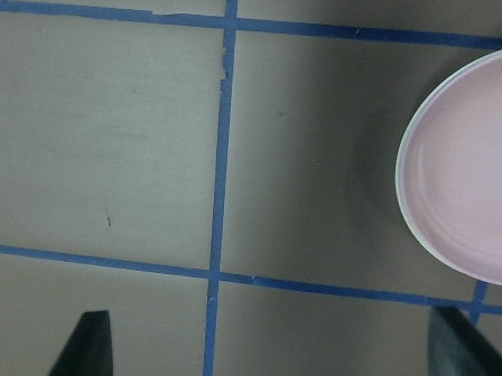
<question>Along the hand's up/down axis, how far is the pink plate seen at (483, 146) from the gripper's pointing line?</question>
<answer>0.018 meters up.</answer>
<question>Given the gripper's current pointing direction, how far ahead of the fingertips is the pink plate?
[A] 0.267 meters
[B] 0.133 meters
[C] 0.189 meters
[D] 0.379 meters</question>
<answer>[A]</answer>
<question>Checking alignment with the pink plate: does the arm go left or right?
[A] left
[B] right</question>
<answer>[B]</answer>
